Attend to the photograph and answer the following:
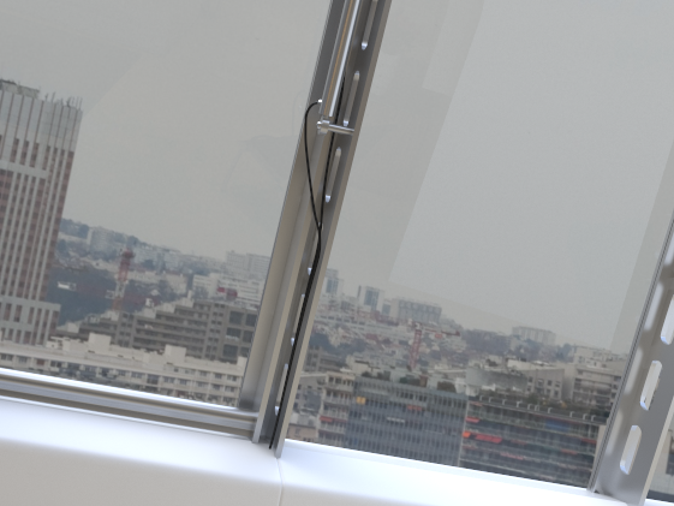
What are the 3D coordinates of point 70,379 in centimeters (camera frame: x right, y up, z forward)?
(-104, -49, 413)

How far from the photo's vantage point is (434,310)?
444 cm

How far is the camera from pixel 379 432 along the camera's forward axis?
4.53m

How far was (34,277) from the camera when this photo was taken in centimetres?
413

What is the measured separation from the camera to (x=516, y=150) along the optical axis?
14.2 ft

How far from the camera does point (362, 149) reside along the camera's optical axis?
13.8 feet

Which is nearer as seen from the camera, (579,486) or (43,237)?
(43,237)

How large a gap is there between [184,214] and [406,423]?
131 centimetres

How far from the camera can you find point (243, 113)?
13.5ft

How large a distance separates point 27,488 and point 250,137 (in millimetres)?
1545

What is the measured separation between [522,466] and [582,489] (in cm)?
31

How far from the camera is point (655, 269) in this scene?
4.55m

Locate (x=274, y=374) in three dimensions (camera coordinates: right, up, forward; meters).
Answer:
(-0.26, -0.50, 4.35)

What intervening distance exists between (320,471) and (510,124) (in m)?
1.56

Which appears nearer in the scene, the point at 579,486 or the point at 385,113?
the point at 385,113

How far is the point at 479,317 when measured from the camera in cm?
448

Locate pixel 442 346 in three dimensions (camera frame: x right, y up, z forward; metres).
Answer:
(0.44, -0.39, 4.48)

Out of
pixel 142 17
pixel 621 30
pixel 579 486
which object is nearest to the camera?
pixel 142 17

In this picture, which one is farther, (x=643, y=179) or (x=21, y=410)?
(x=643, y=179)

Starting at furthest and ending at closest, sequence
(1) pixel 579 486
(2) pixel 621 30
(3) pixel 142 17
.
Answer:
1. (1) pixel 579 486
2. (2) pixel 621 30
3. (3) pixel 142 17

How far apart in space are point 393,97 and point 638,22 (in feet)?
3.36

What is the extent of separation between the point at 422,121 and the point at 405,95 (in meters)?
0.13

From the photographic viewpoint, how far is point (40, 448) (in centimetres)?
375
